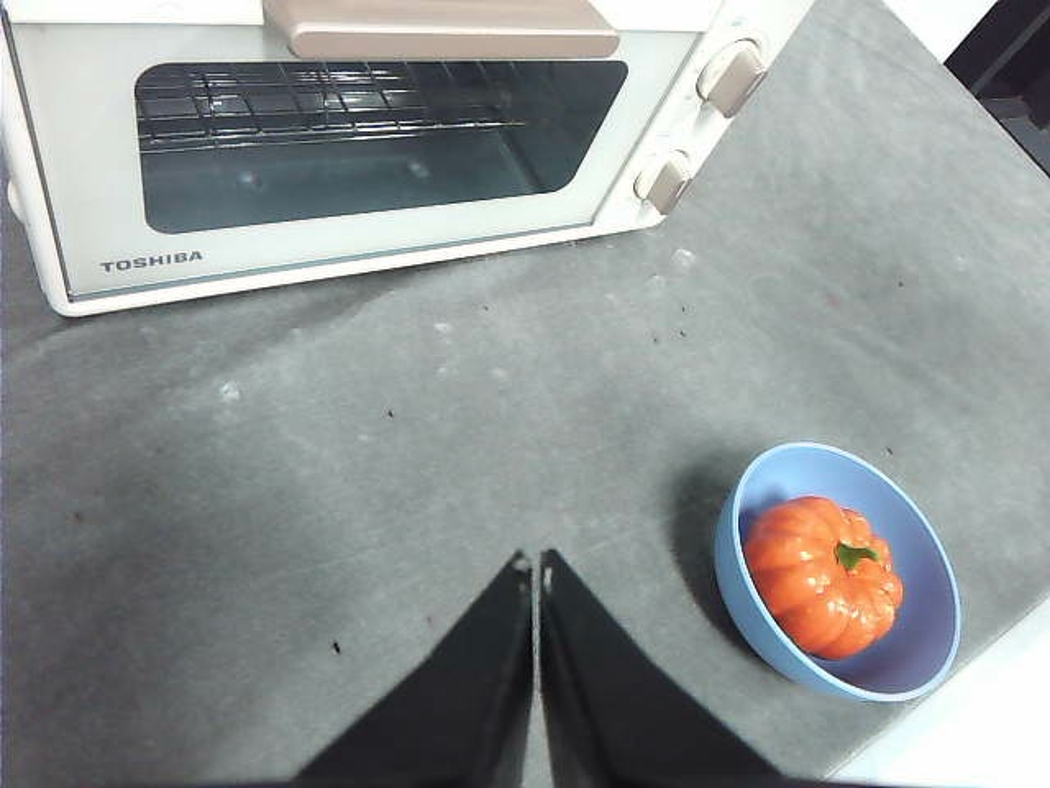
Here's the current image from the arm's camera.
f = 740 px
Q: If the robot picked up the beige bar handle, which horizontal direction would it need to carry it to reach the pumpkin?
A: Right
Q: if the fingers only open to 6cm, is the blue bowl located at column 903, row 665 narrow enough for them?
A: No
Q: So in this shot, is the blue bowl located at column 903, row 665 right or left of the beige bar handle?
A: Right
